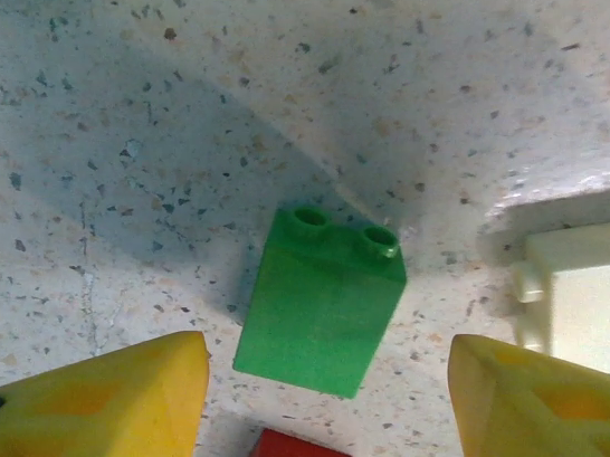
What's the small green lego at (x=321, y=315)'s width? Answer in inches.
1.2
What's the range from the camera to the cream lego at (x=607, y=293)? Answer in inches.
3.6
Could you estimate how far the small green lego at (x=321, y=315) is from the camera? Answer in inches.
3.8
